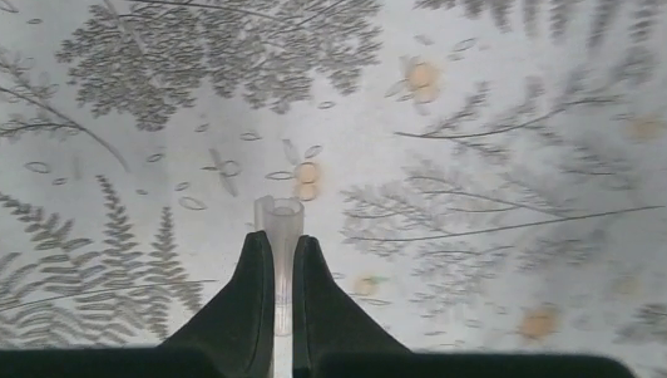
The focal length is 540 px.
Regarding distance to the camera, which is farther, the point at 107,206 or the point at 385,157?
the point at 385,157

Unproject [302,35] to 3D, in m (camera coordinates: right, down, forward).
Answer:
(-0.012, -0.059, 0.207)

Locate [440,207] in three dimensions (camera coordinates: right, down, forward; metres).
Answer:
(0.046, 0.008, 0.239)

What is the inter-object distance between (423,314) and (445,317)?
11 millimetres

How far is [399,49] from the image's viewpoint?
21.7cm

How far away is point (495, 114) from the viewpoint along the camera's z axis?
0.234m

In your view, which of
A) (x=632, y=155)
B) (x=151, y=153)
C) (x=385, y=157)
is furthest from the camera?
(x=632, y=155)

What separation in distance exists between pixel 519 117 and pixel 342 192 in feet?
0.273

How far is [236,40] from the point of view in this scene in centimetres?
20.2

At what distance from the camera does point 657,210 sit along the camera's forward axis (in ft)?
0.870

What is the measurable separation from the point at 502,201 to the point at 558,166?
0.030m

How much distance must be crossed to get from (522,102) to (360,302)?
0.365 feet

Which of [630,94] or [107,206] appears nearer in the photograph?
[107,206]

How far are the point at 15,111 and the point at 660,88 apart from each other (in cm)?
27.1

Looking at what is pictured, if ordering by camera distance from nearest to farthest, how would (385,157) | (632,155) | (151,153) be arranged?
(151,153) < (385,157) < (632,155)

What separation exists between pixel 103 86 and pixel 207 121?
0.133ft

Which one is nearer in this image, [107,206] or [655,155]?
[107,206]

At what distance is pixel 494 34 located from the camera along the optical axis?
0.738 feet

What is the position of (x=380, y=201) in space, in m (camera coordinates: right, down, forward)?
(0.019, 0.005, 0.232)

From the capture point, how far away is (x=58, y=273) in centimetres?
20.8

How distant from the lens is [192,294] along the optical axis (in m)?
0.223

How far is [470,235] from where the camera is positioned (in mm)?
246

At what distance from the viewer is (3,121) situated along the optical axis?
0.190 m
